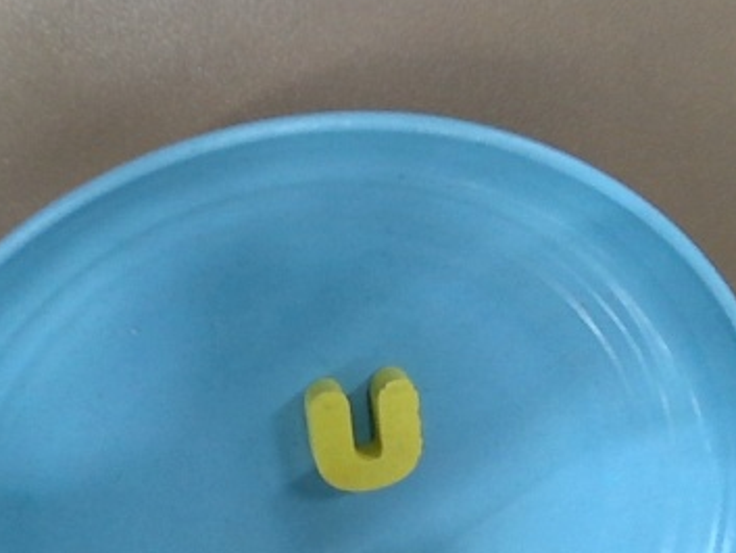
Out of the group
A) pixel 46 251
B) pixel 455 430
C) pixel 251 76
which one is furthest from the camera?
pixel 455 430

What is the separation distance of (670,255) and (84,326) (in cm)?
11.2

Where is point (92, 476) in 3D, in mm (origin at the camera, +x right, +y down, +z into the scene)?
(-56, 41, 157)

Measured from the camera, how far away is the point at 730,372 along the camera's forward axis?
0.173m

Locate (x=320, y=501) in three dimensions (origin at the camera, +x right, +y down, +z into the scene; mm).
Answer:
(-10, 49, 172)

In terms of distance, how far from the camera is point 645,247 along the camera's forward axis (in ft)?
0.528

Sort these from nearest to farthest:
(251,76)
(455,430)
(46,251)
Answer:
(46,251) → (251,76) → (455,430)

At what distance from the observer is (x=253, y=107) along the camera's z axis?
0.156 meters

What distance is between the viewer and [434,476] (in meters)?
0.177

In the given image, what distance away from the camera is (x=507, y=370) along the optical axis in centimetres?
17.4

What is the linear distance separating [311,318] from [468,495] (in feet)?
0.181

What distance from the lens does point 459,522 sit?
18.0 cm

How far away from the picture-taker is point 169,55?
150mm

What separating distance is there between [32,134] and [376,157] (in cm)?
6.4

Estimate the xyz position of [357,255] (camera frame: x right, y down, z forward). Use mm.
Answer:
(-2, -4, 160)

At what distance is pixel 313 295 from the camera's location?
0.161 meters

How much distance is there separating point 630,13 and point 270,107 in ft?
0.247

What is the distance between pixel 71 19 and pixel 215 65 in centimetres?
2.7

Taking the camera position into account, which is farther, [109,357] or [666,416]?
[666,416]

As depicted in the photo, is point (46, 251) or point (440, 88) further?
point (440, 88)

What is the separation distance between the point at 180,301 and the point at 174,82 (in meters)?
0.041

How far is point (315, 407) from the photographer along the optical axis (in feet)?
0.531

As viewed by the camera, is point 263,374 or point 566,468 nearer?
point 263,374
